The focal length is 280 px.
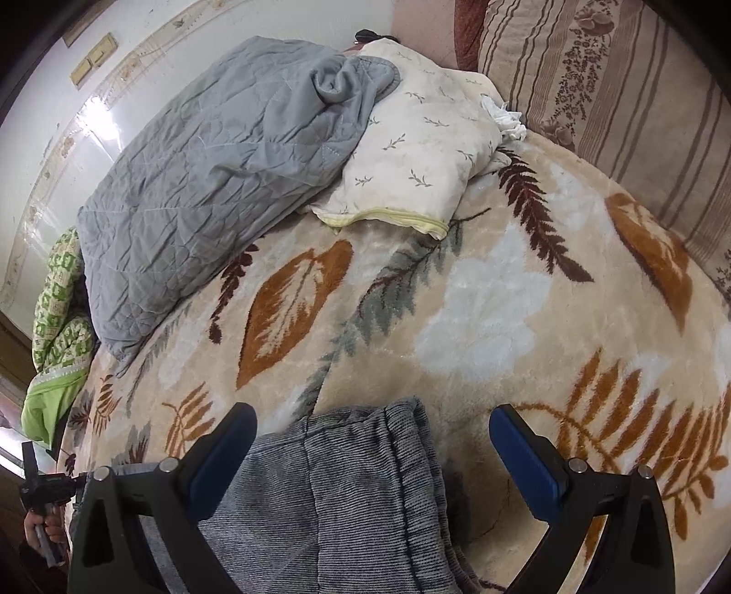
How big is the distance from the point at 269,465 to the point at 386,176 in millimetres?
255

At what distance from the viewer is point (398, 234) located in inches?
9.81

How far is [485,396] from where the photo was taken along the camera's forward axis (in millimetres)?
149

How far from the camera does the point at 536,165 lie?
0.785 feet

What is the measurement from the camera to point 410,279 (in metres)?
0.217

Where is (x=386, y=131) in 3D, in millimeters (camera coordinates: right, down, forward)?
(16, -192, 235)

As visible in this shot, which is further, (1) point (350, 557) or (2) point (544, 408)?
(2) point (544, 408)

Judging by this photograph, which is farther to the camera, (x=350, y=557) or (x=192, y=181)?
(x=192, y=181)

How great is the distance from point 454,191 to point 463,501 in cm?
23.1

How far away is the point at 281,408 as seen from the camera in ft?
0.669

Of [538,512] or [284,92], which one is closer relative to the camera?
[538,512]

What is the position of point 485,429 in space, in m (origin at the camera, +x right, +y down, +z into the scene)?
(0.064, 0.060, 0.140)

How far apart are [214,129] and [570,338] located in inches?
16.76

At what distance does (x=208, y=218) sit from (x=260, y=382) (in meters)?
0.213

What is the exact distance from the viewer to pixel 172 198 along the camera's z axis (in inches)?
10.59

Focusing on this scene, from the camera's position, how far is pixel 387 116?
9.22 inches

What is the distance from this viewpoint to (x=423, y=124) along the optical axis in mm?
221

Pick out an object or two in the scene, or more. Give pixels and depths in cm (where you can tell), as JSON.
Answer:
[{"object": "pale glossy wall", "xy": [55, 128]}, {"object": "striped floral cushion", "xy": [617, 92]}, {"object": "grey quilt", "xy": [205, 182], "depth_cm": 26.0}, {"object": "cream pillow", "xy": [420, 160], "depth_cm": 22.0}]
